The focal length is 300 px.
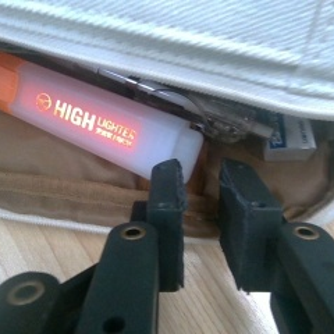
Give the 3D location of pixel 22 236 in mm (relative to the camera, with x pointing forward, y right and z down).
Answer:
(127, -60, 29)

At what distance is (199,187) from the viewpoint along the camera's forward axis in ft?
0.342

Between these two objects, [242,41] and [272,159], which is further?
[272,159]

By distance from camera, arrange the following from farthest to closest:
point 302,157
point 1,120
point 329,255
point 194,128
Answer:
point 1,120 → point 302,157 → point 194,128 → point 329,255

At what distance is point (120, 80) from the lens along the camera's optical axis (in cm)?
10.1

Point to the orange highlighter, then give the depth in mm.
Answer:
(73,118), 105 mm

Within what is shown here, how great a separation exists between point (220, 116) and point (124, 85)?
3.6 centimetres

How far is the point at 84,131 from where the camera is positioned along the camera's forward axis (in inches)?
4.55

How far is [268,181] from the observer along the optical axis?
11.8cm

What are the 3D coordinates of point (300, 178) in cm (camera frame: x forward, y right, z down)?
(11.7, 5.2, 0.5)

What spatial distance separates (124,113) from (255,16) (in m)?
0.048

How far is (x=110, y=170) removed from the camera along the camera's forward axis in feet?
0.414

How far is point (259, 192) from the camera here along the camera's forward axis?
7.8 cm

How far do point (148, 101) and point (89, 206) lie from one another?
0.158ft

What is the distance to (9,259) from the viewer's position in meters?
0.124

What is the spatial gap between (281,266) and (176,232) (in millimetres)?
25

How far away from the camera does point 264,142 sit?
4.54 inches

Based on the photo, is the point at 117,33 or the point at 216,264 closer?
the point at 117,33
